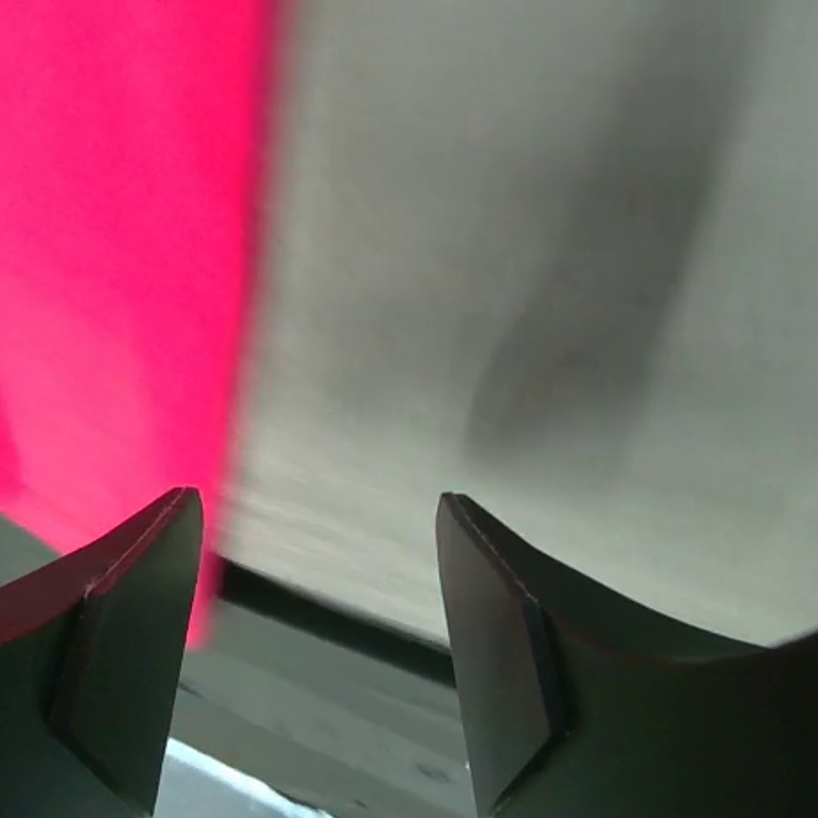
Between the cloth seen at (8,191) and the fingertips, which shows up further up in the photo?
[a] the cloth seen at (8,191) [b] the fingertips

a

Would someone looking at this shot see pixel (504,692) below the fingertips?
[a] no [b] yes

b

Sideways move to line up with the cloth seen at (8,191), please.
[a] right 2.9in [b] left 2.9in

b

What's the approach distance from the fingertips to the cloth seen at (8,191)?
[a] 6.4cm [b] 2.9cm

a

